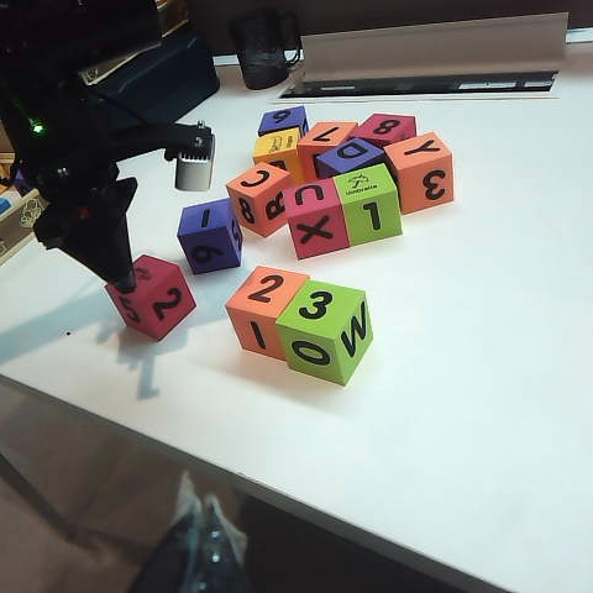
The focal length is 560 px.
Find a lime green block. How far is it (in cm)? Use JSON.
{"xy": [324, 326], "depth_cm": 38.9}
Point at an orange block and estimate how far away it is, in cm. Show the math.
Position in the image: (266, 293)
Opposite edges: (249, 350), (273, 268)
Apparent size = sqrt((273 - 249)^2 + (350 - 268)^2) = 85 px
True size ≈ 6.9 cm
Depth = focal length * true size / apparent size = 560 * 6.9 / 85 = 45.5 cm
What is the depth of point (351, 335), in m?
0.398
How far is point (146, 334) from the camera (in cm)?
51.2
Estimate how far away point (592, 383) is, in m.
0.359
